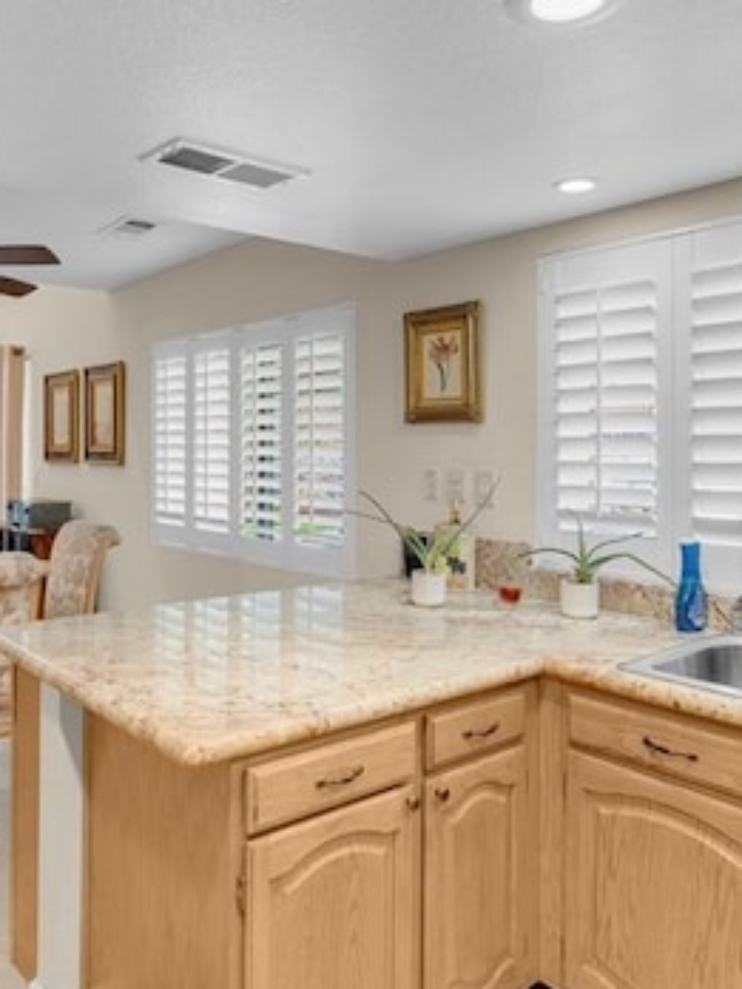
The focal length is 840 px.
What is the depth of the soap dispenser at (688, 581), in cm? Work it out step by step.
Opposite edges: (691, 540), (690, 633)
Real span ~ 26.1 cm
Span in pixels = sqrt((691 - 690)**2 + (633 - 540)**2) = 93 px
Distance = focal length * real span / span in pixels = 840 * 26.1 / 93 = 235.7 cm
